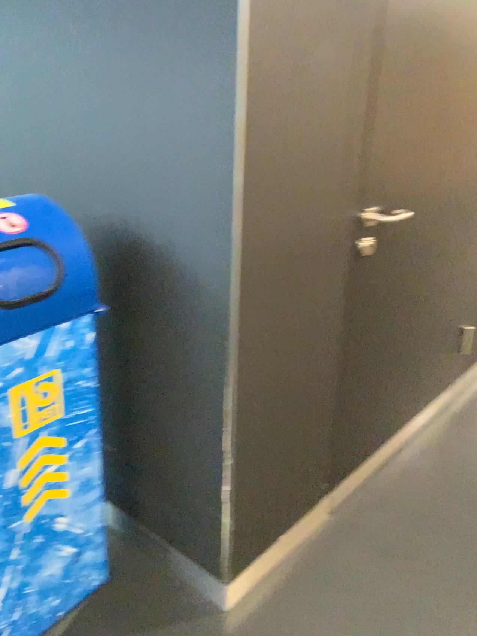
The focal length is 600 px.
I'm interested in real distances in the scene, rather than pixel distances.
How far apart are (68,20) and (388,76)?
82 centimetres

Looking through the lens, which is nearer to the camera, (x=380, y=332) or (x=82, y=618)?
(x=82, y=618)

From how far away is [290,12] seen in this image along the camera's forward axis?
3.93ft

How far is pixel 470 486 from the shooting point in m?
2.19

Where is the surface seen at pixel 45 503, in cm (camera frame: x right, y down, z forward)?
(-47, 45, 144)

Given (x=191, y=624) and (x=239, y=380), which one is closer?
(x=239, y=380)

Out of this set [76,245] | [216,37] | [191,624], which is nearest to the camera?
[216,37]

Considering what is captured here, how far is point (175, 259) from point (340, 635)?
42.8 inches

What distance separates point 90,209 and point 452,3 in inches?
47.4

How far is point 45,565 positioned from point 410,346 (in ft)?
4.63

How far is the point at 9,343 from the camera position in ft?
4.08

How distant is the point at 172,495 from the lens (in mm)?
1682

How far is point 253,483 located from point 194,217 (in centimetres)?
73

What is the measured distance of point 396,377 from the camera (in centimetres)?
216

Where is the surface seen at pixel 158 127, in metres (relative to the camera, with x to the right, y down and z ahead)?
(-0.18, -0.43, 1.33)

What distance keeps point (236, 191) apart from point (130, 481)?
1.00 meters

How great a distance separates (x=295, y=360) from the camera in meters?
1.58

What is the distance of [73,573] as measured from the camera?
5.25 ft

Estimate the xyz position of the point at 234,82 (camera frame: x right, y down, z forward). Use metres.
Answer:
(-0.01, -0.46, 1.16)

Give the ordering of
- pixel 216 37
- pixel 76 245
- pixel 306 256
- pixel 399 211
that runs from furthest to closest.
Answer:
pixel 399 211 → pixel 306 256 → pixel 76 245 → pixel 216 37

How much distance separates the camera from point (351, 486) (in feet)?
6.97

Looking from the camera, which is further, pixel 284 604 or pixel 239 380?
pixel 284 604

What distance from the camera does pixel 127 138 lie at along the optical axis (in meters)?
1.41
